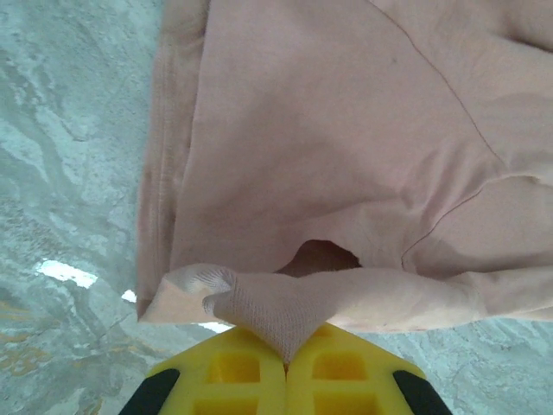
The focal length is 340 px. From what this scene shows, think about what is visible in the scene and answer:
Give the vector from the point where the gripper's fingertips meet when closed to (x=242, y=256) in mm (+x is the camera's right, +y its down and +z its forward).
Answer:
(-24, -7, 104)

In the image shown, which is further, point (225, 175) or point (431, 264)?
point (431, 264)

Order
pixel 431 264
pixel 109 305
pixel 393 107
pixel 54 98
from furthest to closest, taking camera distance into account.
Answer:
pixel 431 264 → pixel 393 107 → pixel 109 305 → pixel 54 98

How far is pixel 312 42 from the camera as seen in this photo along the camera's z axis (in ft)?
0.628

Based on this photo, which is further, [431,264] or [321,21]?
[431,264]

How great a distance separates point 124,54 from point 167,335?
0.509 feet

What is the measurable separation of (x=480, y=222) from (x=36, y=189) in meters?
0.278

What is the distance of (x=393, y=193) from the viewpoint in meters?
0.220

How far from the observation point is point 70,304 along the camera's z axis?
0.592ft

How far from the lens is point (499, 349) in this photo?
0.276 meters

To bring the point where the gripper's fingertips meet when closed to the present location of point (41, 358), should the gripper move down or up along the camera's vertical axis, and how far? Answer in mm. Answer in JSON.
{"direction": "down", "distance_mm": 46}

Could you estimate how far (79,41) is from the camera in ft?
0.529

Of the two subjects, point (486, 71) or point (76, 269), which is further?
point (486, 71)

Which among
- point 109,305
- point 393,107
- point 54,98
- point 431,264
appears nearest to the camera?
point 54,98

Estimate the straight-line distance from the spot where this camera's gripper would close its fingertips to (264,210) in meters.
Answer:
0.113

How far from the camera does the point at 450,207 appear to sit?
0.231 metres

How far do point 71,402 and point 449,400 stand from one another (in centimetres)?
27.1

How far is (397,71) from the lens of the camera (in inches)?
8.09

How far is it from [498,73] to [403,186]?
0.096 metres

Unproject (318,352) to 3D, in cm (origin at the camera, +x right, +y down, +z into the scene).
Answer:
(0.8, 3.0, 7.1)

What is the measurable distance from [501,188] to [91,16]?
0.277 meters

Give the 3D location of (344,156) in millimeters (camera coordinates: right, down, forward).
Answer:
(39, -32, 208)

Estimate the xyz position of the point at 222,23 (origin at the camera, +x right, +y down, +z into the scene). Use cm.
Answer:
(-3.1, -9.7, 17.7)

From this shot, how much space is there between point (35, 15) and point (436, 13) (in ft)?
0.719

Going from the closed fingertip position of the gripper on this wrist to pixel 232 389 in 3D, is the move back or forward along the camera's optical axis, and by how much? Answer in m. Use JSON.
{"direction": "back", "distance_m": 0.034}

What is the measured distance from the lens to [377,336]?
9.38 inches

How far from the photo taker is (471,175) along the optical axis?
0.760 feet
